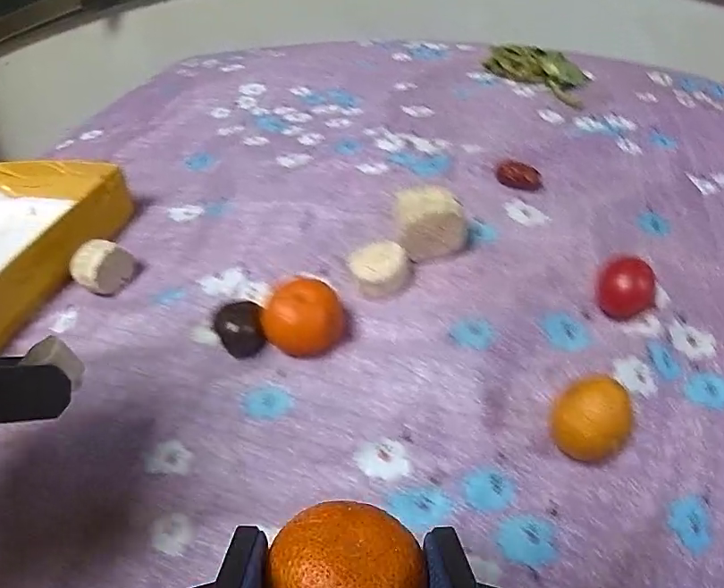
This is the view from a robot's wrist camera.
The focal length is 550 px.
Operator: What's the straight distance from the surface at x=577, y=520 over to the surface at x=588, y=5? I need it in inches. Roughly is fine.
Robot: roughly 49 inches
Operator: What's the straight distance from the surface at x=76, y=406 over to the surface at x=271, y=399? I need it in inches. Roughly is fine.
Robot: roughly 4 inches
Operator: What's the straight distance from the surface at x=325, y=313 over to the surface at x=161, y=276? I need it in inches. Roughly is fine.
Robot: roughly 5 inches
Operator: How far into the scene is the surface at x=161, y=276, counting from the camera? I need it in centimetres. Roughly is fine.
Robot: roughly 31 centimetres
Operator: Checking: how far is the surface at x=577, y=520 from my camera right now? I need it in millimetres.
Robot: roughly 167 millimetres
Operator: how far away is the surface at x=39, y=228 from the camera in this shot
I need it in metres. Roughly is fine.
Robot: roughly 0.38 metres
